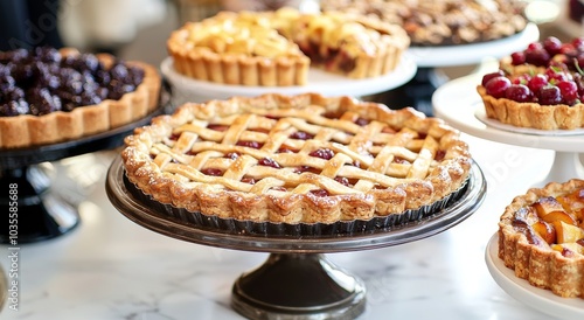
1. Figure out whether the white cake stand at (312, 85) or the lattice-top pie at (297, 159) is nearer the camera.
The lattice-top pie at (297, 159) and the white cake stand at (312, 85) differ in depth, and the closer of them is the lattice-top pie.
2. Figure out whether the spot at (429, 251) or the spot at (165, 204) is nearer the camera.
The spot at (165, 204) and the spot at (429, 251) differ in depth, and the closer of them is the spot at (165, 204).
3. Figure out whether the spot at (76, 187) or the spot at (414, 207) is nearer the camera.
The spot at (414, 207) and the spot at (76, 187) differ in depth, and the closer of them is the spot at (414, 207).
